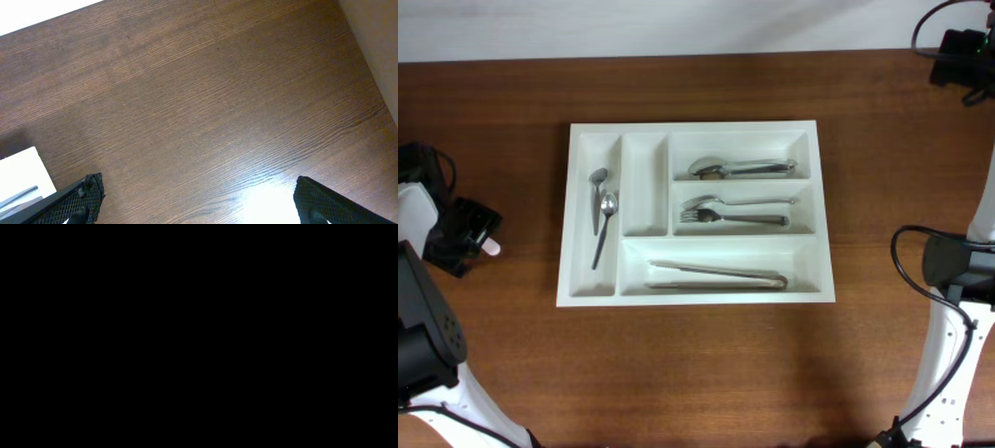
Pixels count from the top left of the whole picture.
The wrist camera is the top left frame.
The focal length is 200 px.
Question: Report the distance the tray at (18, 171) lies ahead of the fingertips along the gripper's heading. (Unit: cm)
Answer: 16.7 cm forward.

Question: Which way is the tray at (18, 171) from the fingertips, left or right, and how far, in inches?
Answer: Close to 10.8 in left.

